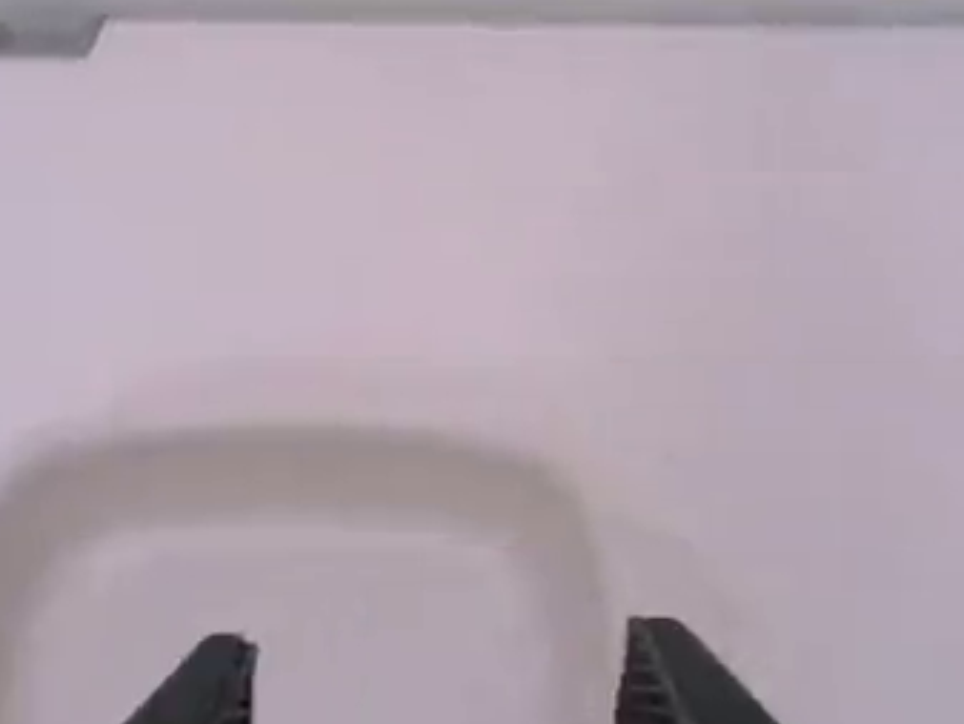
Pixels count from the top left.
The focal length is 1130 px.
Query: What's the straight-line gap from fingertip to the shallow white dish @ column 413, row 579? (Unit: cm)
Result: 25.5
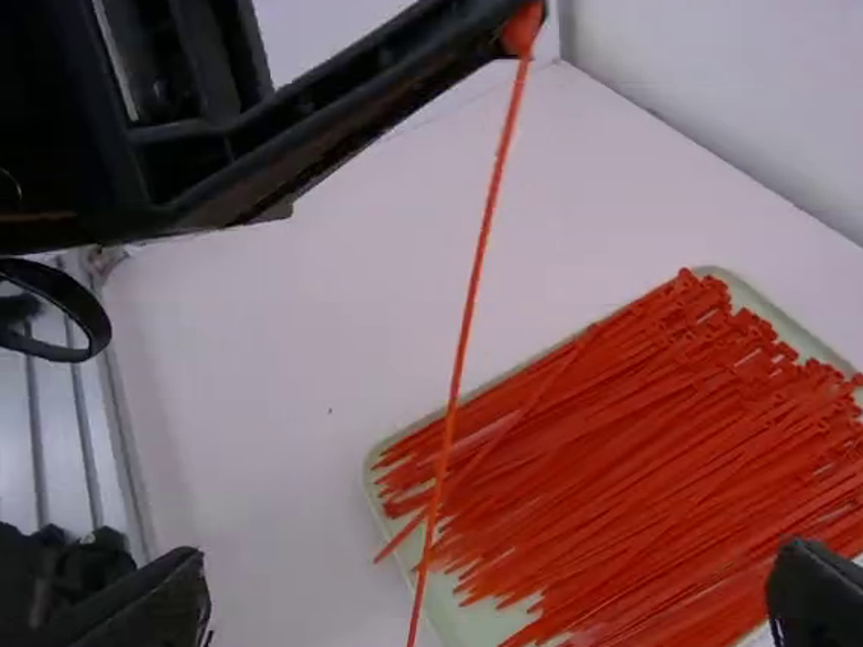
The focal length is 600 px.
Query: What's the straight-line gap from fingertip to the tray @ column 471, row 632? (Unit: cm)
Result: 33.7
